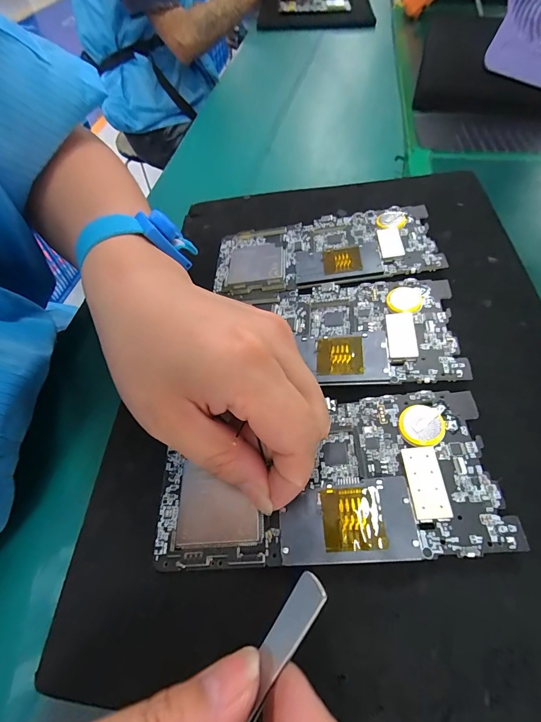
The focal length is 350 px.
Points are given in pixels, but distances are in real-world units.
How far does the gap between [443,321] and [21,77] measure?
27.1 cm

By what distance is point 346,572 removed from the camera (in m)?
0.147

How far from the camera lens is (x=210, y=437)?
0.147m

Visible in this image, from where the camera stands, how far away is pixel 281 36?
2.261 ft

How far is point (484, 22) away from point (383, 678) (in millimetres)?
889

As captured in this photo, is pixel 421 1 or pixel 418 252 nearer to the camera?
pixel 418 252

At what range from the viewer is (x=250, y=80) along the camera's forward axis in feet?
2.662

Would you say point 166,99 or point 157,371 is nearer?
point 157,371

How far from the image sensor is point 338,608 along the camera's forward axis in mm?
143

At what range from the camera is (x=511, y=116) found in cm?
41.0

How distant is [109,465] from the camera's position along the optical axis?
0.645ft

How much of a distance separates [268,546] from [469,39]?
2.845ft

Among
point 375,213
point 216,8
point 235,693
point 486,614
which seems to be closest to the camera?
point 235,693

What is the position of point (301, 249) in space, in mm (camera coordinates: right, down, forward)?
(23, -83, 259)

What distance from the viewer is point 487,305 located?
203 mm

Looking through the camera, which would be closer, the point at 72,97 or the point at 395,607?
the point at 395,607

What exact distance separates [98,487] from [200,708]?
0.398 ft

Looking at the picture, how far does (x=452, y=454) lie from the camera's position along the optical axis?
6.20 inches

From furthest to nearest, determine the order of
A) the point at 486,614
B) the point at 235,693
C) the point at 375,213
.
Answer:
the point at 375,213 → the point at 486,614 → the point at 235,693

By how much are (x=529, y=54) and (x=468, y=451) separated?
0.546 m

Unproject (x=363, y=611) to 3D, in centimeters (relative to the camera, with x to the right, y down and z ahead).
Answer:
(3.8, 10.2, 14.2)

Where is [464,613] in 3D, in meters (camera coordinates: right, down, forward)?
(0.074, 0.097, 0.133)

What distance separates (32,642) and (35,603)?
1.8 cm
